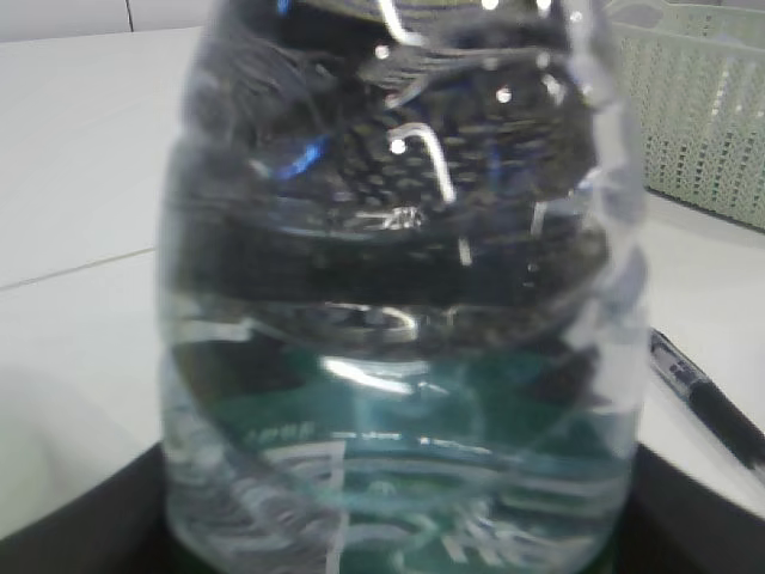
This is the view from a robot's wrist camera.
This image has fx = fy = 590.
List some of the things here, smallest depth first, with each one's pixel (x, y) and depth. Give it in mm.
black marker pen: [732, 427]; 196 mm
white plastic basket: [695, 80]; 318 mm

